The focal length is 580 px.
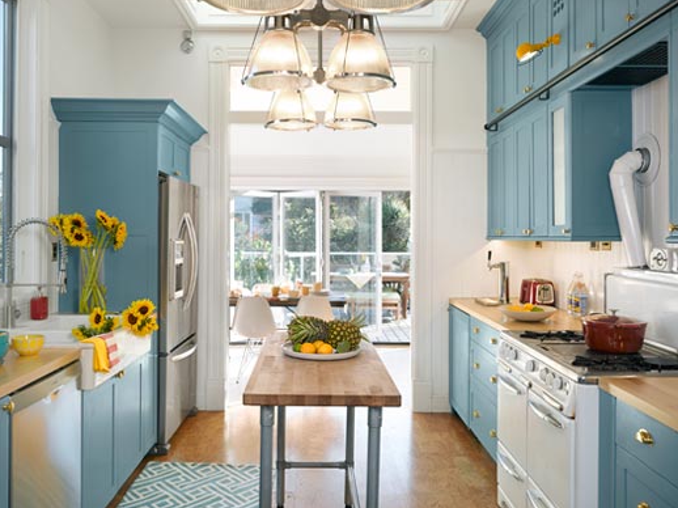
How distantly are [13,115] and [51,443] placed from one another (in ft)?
6.65

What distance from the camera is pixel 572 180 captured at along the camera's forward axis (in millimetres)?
3163

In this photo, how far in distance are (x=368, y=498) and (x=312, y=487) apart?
1207mm

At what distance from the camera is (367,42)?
7.86 ft

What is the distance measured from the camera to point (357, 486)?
11.5 feet

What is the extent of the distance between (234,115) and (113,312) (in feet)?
6.39

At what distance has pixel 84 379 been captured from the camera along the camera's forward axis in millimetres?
2658

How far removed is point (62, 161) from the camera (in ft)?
12.3

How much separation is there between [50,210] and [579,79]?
3.20 metres

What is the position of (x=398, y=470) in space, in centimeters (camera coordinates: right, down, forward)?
(37, 136, 369)

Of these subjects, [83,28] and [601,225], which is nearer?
[601,225]

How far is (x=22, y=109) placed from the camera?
3427 millimetres

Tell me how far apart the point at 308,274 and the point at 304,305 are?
2.89 metres

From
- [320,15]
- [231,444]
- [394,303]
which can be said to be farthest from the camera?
[394,303]

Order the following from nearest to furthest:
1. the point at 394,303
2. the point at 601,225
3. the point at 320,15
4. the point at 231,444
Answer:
the point at 320,15 → the point at 601,225 → the point at 231,444 → the point at 394,303

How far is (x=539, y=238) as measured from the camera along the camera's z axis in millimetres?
3655

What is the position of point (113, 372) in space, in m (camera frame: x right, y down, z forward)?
(-1.13, 0.59, 2.94)

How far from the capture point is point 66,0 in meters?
3.88

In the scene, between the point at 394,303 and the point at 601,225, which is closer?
the point at 601,225

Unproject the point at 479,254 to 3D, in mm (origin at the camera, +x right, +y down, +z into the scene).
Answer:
(1179, 5, 4880)

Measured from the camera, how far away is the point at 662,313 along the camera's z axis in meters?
2.66

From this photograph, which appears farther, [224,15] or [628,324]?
[224,15]

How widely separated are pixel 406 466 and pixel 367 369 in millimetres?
1599
